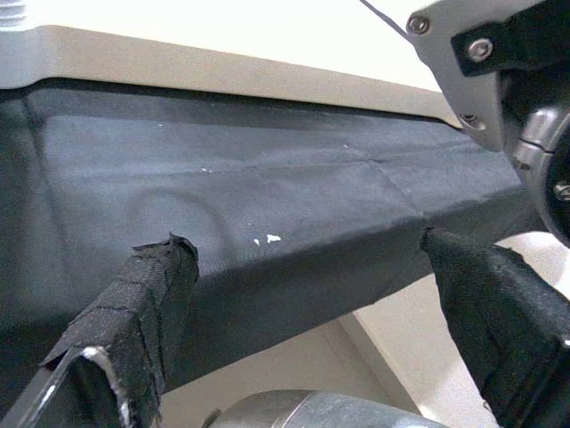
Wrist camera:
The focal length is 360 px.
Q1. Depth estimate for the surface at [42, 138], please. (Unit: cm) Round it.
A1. The surface at [42, 138] sits about 20cm away.

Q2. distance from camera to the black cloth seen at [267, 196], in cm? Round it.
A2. 23cm or so.

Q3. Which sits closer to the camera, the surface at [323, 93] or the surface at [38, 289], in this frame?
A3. The surface at [38, 289] is in front.

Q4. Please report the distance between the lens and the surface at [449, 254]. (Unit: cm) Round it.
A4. 9cm from the camera.

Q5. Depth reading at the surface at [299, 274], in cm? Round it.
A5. The depth is 22cm.

